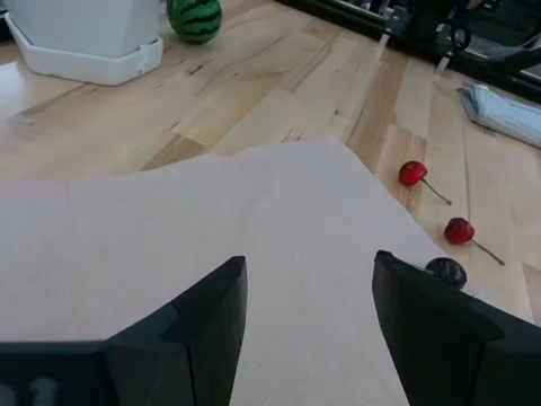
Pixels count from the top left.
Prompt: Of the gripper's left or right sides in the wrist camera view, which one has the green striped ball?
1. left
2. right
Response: 1

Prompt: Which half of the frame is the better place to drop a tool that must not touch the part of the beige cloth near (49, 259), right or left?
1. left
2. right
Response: 2

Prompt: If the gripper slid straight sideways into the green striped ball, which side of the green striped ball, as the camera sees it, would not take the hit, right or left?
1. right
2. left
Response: 2

